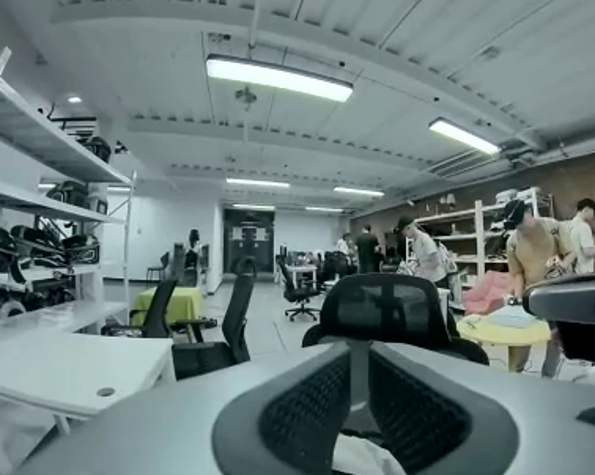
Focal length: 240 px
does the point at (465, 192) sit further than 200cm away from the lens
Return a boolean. True
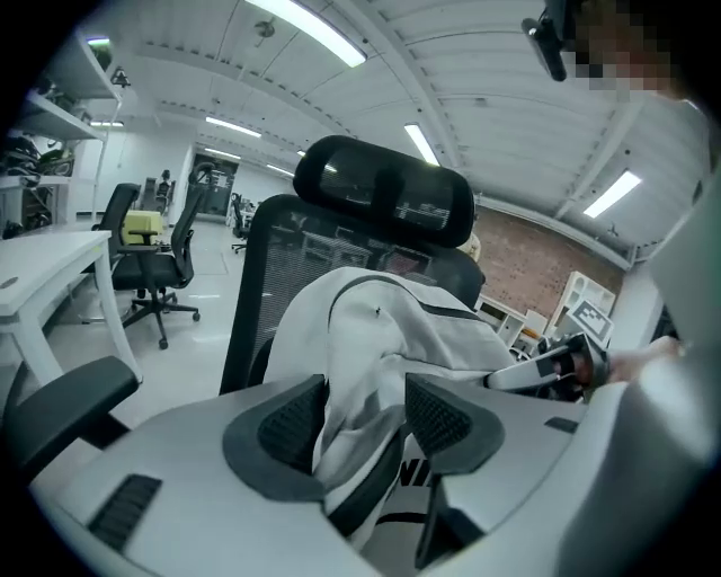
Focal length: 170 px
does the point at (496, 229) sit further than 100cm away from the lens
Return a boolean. True
